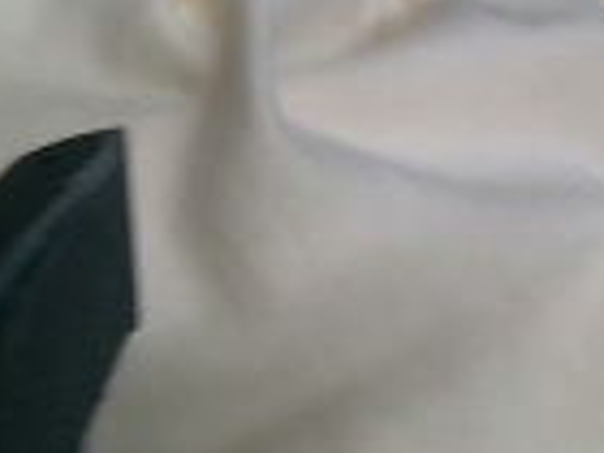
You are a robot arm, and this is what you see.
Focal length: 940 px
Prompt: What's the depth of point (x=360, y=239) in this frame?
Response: 5.8 in

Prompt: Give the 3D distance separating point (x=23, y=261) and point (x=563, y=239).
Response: 4.7 in

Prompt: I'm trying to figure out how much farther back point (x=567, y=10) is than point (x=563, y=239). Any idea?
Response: 1.3 in

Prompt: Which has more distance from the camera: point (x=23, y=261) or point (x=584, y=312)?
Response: point (x=584, y=312)

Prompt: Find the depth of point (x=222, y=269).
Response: 5.6 in

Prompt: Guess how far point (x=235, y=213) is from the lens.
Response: 5.6 in

